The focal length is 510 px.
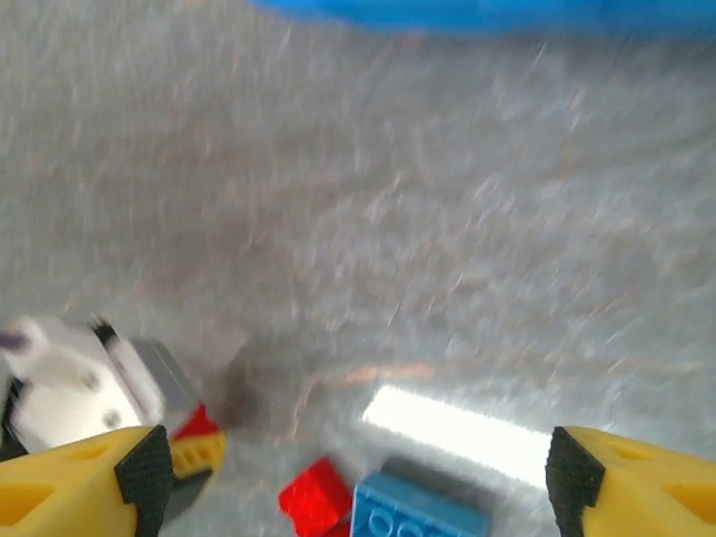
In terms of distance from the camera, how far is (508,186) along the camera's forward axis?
0.741 ft

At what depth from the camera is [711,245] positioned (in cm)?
18.7

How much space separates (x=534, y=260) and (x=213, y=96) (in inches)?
8.73

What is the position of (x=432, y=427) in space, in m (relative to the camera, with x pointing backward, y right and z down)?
(-0.257, 0.037, 0.080)

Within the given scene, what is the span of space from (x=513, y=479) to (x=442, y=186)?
14.1 cm

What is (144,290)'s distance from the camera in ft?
1.231

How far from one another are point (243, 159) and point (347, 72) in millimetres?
87

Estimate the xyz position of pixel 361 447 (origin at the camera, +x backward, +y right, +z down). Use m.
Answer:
(-0.282, 0.002, 0.099)

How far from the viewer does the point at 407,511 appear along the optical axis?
244 mm

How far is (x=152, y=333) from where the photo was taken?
375 mm

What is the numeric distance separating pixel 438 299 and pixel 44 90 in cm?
39.4

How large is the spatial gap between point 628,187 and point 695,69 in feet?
0.156

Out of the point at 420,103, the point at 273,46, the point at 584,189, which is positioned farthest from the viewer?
the point at 273,46

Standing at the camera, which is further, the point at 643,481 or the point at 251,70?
the point at 251,70

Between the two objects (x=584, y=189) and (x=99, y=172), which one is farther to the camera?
(x=99, y=172)

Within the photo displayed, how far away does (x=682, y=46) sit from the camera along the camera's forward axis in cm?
18.6

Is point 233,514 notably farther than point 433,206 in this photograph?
Yes

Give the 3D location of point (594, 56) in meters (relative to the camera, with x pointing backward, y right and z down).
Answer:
(-0.202, 0.095, -0.086)

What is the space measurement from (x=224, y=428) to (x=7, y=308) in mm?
312

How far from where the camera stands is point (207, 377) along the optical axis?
346 mm

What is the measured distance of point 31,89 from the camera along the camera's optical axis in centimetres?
44.0

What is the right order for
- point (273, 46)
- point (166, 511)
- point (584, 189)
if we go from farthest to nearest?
point (273, 46)
point (166, 511)
point (584, 189)

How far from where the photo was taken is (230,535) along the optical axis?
34.8 centimetres
